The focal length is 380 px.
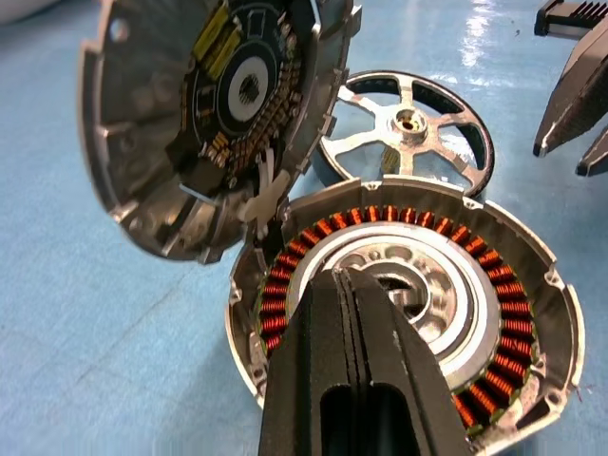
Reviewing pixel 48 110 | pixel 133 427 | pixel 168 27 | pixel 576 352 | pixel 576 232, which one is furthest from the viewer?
pixel 48 110

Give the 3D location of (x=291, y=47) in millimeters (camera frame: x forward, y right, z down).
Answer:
(101, -3, -52)

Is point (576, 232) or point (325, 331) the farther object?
point (576, 232)

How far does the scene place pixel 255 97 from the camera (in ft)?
0.32

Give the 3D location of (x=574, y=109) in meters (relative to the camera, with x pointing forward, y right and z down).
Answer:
(0.122, 0.090, -0.042)

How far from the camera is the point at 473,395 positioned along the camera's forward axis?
0.301 feet

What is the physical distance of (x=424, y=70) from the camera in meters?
0.26

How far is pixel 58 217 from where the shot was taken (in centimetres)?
19.0

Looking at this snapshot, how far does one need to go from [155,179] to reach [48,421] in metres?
0.10

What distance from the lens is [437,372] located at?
0.211 feet

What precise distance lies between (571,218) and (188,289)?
0.547 feet

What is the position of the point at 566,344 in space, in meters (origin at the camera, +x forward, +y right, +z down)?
(0.093, 0.066, 0.027)

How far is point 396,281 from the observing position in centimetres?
11.5

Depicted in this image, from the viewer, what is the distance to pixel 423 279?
11.0cm

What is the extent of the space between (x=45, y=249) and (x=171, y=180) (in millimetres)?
134

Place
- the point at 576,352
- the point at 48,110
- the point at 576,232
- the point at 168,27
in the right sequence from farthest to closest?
1. the point at 48,110
2. the point at 576,232
3. the point at 576,352
4. the point at 168,27

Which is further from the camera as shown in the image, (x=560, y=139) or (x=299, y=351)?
(x=560, y=139)

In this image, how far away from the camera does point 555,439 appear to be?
4.25 inches

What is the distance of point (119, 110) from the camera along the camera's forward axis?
0.197 ft

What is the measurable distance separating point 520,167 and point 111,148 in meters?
0.19

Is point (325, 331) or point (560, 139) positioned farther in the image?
point (560, 139)

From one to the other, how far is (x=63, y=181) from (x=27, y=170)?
0.03 metres
